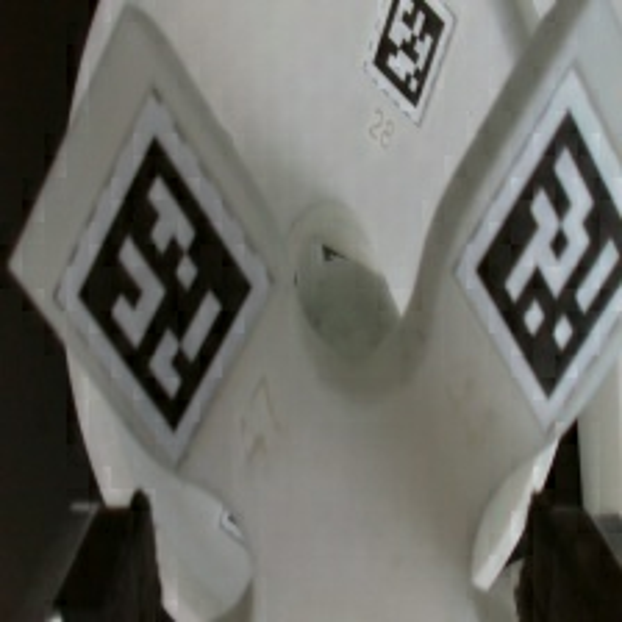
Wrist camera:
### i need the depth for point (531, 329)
0.078 m

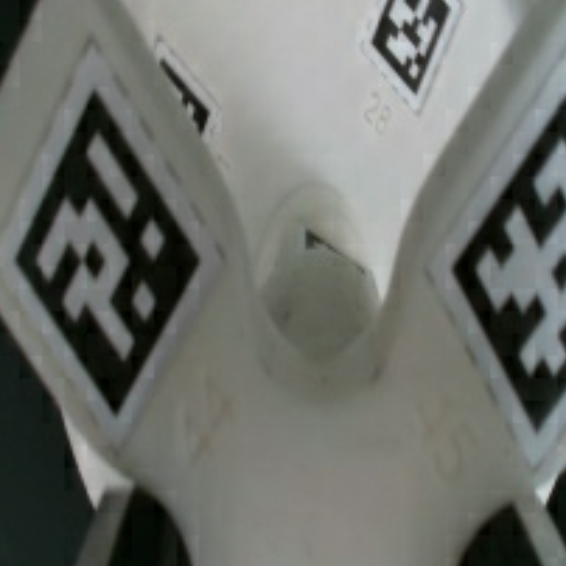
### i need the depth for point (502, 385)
0.064 m

